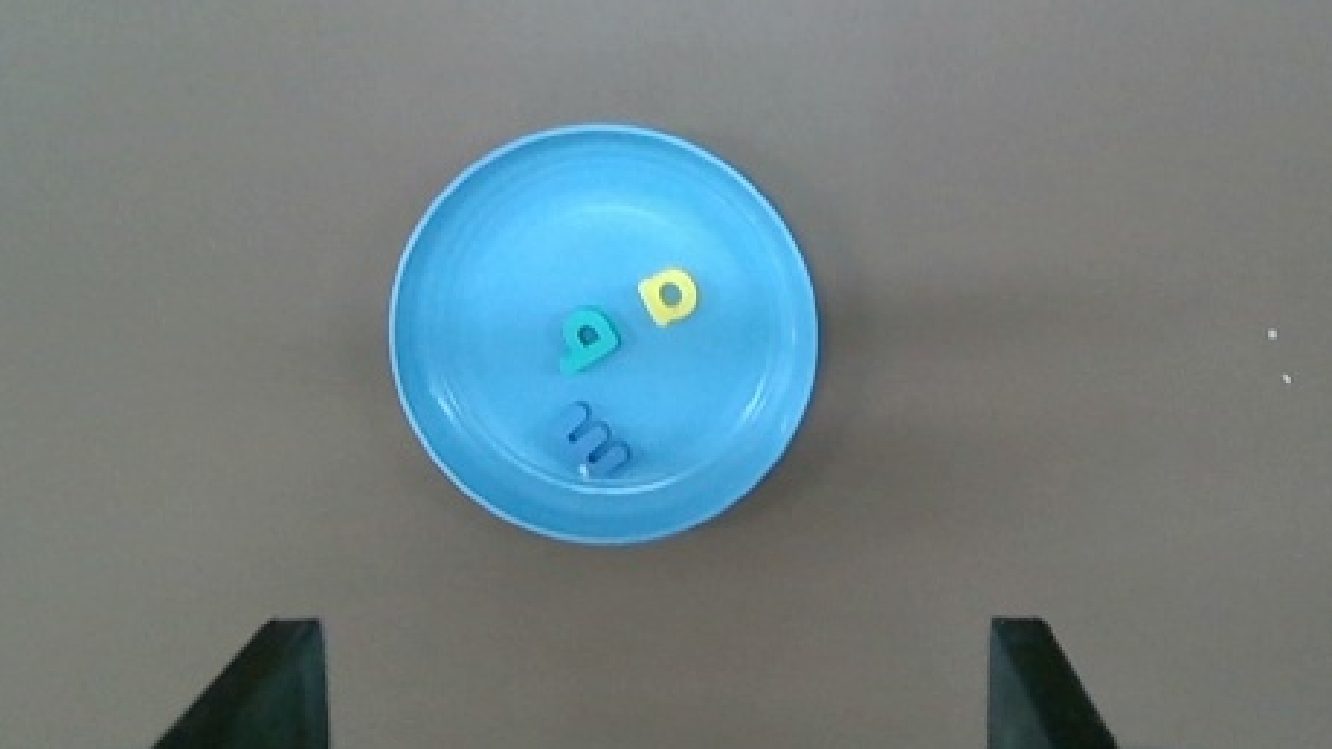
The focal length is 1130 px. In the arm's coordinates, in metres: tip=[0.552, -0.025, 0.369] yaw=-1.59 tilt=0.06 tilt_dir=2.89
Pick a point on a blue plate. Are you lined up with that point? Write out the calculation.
Blue plate: pixel (451, 378)
Going straight down, the gripper lands at: (721, 235)
Gap right in the image ≈ -0.129 m
Gap up in the image ≈ -0.065 m
Image right, in the arm's axes = (cos(yaw), sin(yaw)) = (cos(-1.59), sin(-1.59)) = (-0.019, -1.000)
Image up, in the arm's axes = (-sin(yaw), cos(yaw)) = (1.000, -0.019)
Move = gap right * image right + gap up * image up = -0.129 * (-0.019, -1.000) + (-0.065) * (1.000, -0.019) = (-0.063, 0.130) m
Target = tip + move = (0.552, -0.025) + (-0.063, 0.130) = (0.489, 0.105) m
Distance to move = sqrt((-0.063)^2 + 0.130^2) = 0.144 m
Lined up (within 0.02 m)? 0.144 >= 0.02, so no
